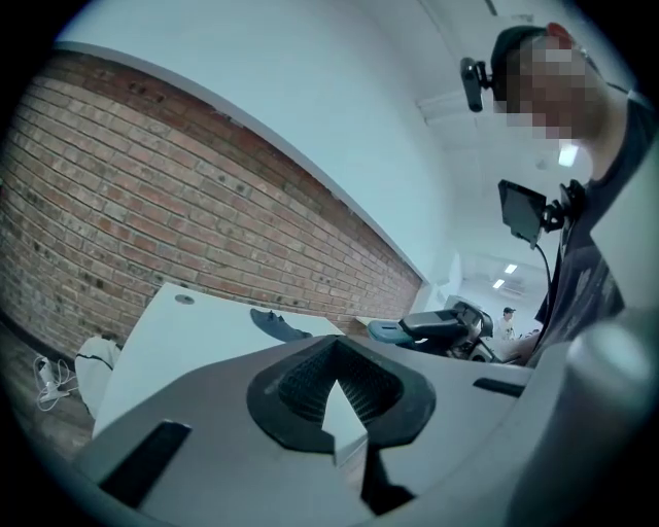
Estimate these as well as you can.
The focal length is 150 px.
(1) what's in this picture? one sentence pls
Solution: A fisheye view of a white table by a brick wall, with a dark ribbed part and a white pointed piece up close, some devices on the table, and a person in a dark shirt and cap on the right wearing mounted devices.
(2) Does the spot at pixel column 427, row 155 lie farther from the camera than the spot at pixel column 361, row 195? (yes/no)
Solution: yes
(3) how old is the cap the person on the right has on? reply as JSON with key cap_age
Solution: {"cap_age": "can't tell from the photo"}
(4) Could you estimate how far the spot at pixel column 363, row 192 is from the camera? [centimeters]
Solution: 80.1 cm
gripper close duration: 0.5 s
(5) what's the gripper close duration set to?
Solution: 0.5 s
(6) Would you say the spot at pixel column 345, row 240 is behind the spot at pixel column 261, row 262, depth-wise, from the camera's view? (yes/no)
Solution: yes
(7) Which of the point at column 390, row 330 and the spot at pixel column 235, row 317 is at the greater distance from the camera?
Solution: the spot at pixel column 235, row 317
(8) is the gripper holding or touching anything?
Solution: Not clear, maybe the white pointed piece
